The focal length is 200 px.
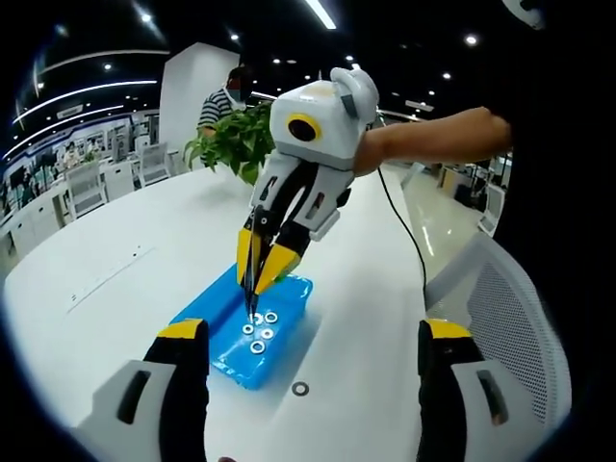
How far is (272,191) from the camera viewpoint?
0.592 ft

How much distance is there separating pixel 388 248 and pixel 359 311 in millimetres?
225

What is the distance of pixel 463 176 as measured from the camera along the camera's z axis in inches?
152.51

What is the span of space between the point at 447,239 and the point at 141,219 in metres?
2.969

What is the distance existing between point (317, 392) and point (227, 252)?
31.8cm

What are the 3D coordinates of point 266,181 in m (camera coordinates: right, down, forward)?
(-0.043, -0.048, 0.184)

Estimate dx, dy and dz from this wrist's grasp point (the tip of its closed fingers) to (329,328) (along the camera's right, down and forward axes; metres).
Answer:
(0.021, 0.079, 0.150)

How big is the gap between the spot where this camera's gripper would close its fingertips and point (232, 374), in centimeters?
11.1

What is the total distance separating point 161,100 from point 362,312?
13.729 feet

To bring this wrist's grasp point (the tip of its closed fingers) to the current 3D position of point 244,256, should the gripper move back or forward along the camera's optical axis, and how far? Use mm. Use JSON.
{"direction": "forward", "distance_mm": 50}

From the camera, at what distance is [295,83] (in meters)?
4.208

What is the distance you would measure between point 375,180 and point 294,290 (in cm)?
104.8

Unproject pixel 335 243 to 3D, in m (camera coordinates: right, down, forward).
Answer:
(0.055, 0.026, 0.479)

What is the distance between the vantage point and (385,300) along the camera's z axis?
1.054ft

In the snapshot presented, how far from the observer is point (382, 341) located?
24.7cm

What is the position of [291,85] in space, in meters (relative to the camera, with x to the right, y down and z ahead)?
(-0.549, -3.838, 4.299)

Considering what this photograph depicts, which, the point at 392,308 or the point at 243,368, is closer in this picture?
the point at 243,368

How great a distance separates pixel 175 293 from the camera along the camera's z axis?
0.277m

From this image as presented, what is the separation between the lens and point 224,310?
0.262m

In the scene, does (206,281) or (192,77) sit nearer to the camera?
(206,281)

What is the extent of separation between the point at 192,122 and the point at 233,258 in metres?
3.304

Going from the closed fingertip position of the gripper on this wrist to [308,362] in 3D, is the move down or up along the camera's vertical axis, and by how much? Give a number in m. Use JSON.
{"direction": "down", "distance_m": 0.103}

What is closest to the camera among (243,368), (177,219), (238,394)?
(238,394)

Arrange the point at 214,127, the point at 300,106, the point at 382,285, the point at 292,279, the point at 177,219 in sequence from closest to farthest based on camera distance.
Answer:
the point at 300,106, the point at 292,279, the point at 382,285, the point at 177,219, the point at 214,127

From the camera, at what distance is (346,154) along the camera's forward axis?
150 millimetres

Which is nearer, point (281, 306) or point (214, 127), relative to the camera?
point (281, 306)

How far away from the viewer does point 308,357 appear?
8.72 inches
